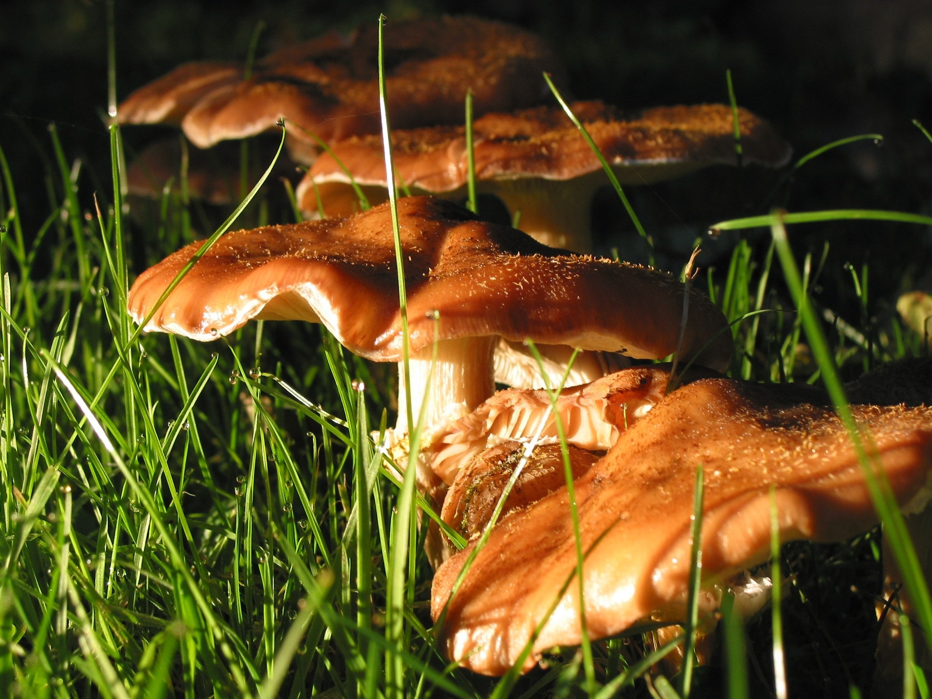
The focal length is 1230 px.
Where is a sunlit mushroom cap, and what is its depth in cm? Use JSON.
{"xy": [436, 281], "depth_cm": 18.5}
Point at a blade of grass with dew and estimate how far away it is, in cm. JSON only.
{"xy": [176, 281], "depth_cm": 19.2}
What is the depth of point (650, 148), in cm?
25.1
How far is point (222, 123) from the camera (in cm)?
29.8
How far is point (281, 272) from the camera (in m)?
0.185
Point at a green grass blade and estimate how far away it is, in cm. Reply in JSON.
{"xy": [605, 168], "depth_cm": 23.0}
